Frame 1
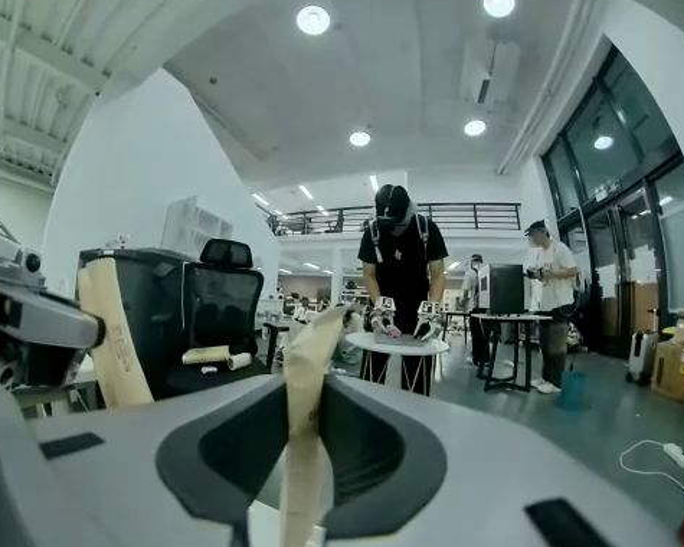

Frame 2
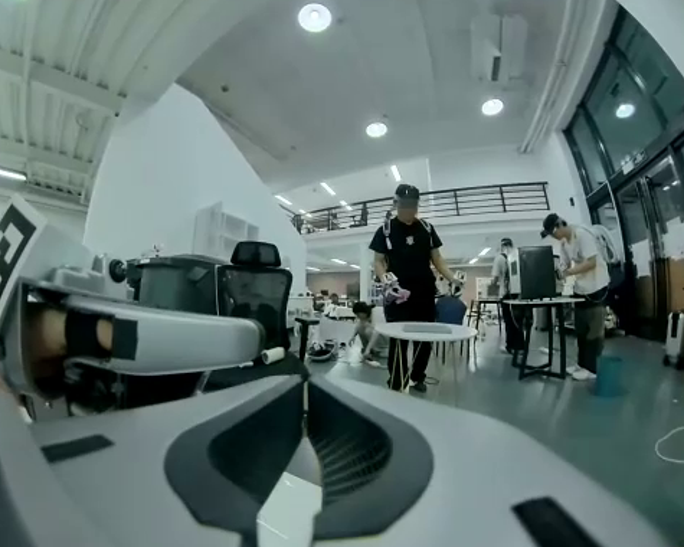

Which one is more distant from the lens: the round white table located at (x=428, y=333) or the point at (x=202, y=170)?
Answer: the point at (x=202, y=170)
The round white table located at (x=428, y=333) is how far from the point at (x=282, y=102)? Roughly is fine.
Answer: 6.1 m
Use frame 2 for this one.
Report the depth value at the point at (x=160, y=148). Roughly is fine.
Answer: 1.7 m
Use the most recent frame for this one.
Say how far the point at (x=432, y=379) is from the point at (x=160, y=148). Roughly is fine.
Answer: 3.8 m
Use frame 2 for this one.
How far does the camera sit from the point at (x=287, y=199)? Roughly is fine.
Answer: 8.0 m
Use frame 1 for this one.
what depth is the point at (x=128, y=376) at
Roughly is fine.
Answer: 0.1 m
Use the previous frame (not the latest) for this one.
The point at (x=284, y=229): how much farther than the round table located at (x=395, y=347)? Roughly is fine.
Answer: 6.3 m
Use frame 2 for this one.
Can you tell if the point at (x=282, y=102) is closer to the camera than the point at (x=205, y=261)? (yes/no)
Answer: no
